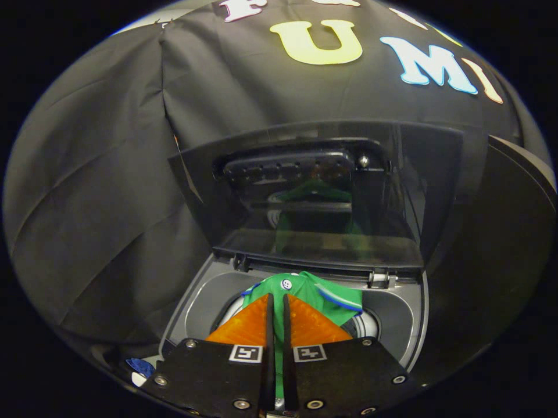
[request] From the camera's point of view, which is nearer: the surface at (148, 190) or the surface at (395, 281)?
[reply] Closer: the surface at (395, 281)
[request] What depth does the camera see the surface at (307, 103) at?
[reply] 55.4 cm.
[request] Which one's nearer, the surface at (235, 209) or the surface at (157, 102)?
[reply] The surface at (235, 209), it seems.
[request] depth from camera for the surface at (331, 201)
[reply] Around 21.0 cm.
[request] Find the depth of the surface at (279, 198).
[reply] 22.7 cm or so.
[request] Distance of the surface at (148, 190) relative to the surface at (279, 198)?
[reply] Approximately 57.2 cm.
